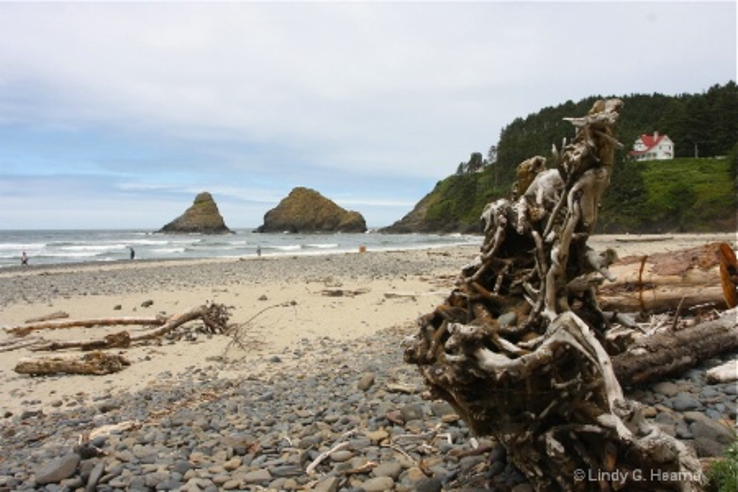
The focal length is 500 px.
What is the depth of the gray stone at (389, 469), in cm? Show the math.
Edges: (373, 469), (400, 473)
Physical span ≈ 22.6 cm
Apparent span = sqrt((400 - 373)^2 + (473 - 469)^2) = 27 px
Depth = focal length * physical span / apparent span = 500 * 22.6 / 27 = 418.5 cm
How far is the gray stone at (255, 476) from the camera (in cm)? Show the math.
Edges: (242, 479), (271, 475)
Physical span ≈ 23.9 cm
Apparent span = sqrt((271 - 242)^2 + (479 - 475)^2) = 29 px
Depth = focal length * physical span / apparent span = 500 * 23.9 / 29 = 412.1 cm
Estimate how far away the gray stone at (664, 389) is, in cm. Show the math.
Edges: (652, 389), (679, 389)
Physical span ≈ 25.8 cm
Apparent span = 679 - 652 = 27 px
Depth = focal length * physical span / apparent span = 500 * 25.8 / 27 = 477.8 cm
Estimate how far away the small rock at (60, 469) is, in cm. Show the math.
Edges: (34, 481), (80, 459)
Physical span ≈ 44.2 cm
Apparent span = sqrt((80 - 34)^2 + (481 - 459)^2) = 51 px
Depth = focal length * physical span / apparent span = 500 * 44.2 / 51 = 433.3 cm
